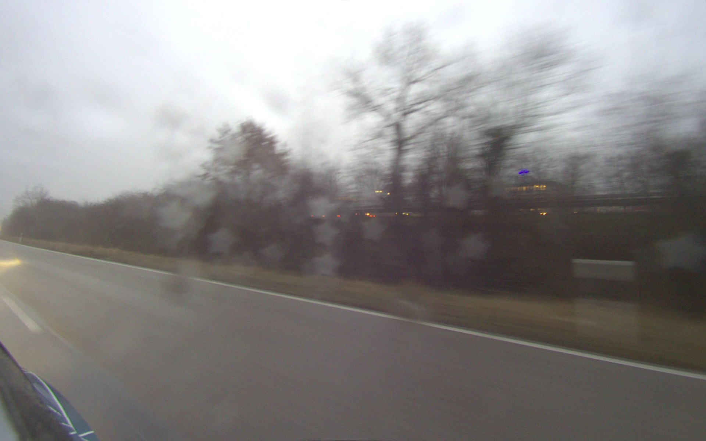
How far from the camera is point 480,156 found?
10565 mm

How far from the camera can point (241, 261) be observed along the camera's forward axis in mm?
16717

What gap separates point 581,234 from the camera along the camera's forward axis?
8.11 m

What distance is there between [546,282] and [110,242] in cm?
2631

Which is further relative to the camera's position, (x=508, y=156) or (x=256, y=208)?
(x=256, y=208)

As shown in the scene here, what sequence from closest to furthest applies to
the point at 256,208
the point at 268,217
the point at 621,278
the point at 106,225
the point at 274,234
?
1. the point at 621,278
2. the point at 274,234
3. the point at 268,217
4. the point at 256,208
5. the point at 106,225

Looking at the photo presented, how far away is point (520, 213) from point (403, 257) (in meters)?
3.88

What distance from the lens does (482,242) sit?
934 centimetres

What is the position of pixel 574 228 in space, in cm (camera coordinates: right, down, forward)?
(525, 20, 848)

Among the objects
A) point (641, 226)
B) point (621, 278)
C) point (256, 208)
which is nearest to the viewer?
point (621, 278)

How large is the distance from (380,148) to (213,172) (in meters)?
9.04

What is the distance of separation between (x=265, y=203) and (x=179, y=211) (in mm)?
7597

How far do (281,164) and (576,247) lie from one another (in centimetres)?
1213

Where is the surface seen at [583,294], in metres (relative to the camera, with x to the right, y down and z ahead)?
(5.09, 1.59, 7.94)

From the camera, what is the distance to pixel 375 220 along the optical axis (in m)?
13.6

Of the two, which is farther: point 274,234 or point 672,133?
point 274,234

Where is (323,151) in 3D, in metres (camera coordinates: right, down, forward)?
(-1.09, -2.93, 16.27)

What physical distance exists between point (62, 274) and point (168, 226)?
9741mm

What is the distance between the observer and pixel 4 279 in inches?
424

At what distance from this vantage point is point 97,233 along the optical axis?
32419 mm

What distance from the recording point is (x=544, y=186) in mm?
8596

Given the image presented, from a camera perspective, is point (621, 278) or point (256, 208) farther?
point (256, 208)

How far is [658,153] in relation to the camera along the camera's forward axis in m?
7.98
